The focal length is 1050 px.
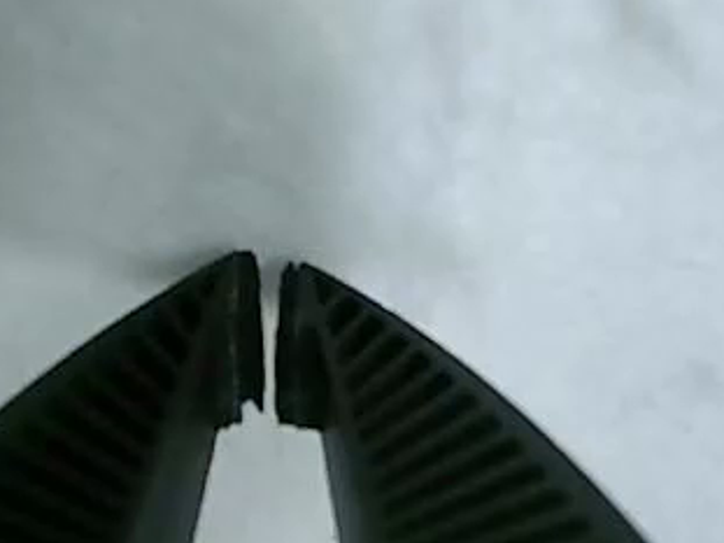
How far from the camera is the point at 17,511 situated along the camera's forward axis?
0.293 feet

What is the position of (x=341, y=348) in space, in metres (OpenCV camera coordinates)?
(-0.002, 0.008, 0.111)

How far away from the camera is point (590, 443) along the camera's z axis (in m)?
0.14

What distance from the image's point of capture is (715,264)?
0.402ft

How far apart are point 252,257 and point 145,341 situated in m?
0.02

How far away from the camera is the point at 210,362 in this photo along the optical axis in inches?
4.29

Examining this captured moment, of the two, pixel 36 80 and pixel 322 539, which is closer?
pixel 36 80

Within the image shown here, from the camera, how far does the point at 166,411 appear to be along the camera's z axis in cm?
10.2

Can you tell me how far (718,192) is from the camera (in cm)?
11.7

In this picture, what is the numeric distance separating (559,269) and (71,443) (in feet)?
0.20

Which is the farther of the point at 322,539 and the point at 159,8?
the point at 322,539

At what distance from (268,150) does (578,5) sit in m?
0.04

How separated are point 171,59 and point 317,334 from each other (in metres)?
0.03

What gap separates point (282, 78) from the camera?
0.366 feet

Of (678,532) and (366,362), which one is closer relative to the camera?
(366,362)

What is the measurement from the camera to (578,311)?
128 millimetres

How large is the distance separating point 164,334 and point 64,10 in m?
0.04

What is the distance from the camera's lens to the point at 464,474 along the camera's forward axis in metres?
0.09

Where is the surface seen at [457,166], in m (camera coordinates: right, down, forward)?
(0.011, -0.012, 0.118)

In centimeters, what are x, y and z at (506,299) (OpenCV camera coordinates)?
(1.7, 0.3, 12.8)

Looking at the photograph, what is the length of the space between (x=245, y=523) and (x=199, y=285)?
1.75 inches
